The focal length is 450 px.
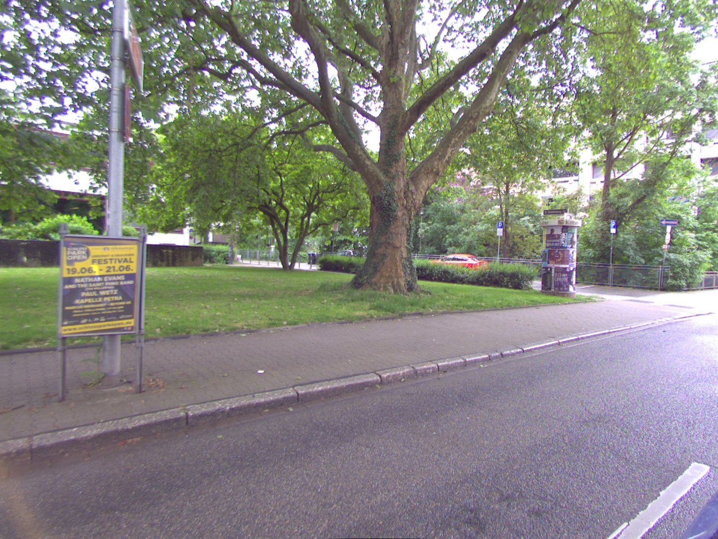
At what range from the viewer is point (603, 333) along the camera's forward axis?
9.36m

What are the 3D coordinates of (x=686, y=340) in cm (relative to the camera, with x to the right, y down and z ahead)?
(658, 137, 868)

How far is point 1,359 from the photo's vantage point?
5548 millimetres

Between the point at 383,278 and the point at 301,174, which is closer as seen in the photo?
the point at 383,278

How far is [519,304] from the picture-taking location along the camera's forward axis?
41.8ft

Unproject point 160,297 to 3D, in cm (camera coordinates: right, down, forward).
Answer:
(-493, 66, 1132)

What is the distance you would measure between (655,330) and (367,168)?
7.83m

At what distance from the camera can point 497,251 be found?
3258 centimetres

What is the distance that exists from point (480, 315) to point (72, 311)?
8.43m

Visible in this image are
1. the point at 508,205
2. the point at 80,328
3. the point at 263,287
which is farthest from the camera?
the point at 508,205

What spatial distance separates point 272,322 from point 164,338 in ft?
6.23

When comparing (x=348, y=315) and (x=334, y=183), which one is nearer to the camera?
(x=348, y=315)

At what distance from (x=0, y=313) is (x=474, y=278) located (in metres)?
18.4

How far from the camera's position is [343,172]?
25.8 meters

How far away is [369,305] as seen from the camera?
34.1 feet

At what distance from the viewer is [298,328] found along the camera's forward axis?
8.17 metres

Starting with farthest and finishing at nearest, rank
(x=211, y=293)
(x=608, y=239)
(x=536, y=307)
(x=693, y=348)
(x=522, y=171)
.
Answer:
(x=608, y=239) → (x=522, y=171) → (x=536, y=307) → (x=211, y=293) → (x=693, y=348)

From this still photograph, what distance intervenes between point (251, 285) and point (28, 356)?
357 inches

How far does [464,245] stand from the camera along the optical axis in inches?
1248

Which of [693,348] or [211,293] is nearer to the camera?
[693,348]

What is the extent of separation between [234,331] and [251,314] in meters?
1.11

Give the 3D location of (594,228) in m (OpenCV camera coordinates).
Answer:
(13.65, -2.30, 25.15)

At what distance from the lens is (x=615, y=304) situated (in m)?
14.6
